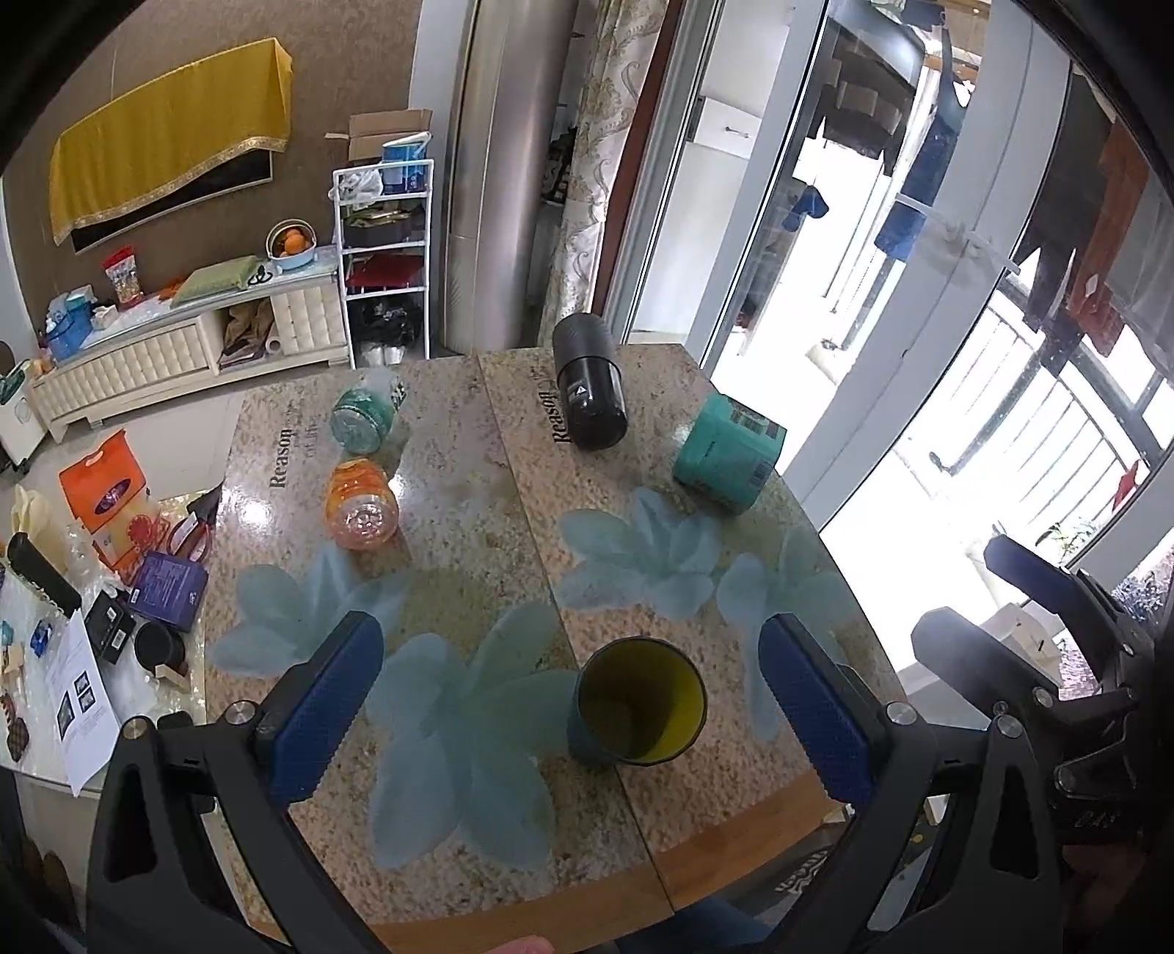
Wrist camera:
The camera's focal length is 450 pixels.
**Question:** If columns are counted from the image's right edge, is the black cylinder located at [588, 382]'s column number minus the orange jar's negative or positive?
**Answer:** negative

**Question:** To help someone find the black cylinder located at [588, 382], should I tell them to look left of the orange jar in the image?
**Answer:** no

